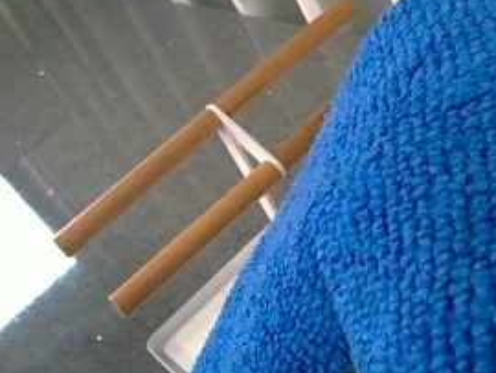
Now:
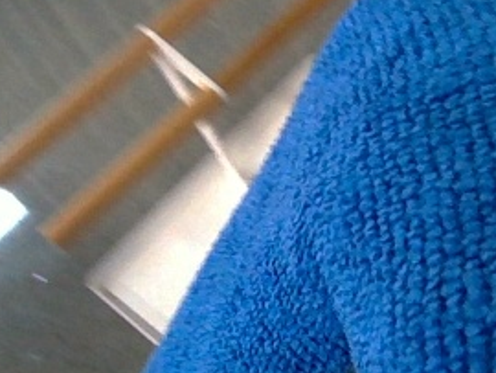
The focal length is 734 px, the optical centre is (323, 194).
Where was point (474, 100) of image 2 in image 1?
moved
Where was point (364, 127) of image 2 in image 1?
moved
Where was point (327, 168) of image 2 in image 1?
moved
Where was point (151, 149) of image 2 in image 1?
[210, 219]
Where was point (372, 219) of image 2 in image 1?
moved
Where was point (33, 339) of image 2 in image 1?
out of view
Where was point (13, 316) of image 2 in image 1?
out of view
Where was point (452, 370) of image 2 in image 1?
on the gripper
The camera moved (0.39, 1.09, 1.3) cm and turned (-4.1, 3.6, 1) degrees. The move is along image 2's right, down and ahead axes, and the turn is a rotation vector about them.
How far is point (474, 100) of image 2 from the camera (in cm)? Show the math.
Match in image 1: it moved, so can't triangulate
Estimated depth ≈ 7.6 cm
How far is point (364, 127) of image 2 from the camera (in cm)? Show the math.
Match in image 1: it moved, so can't triangulate
Estimated depth ≈ 8.2 cm
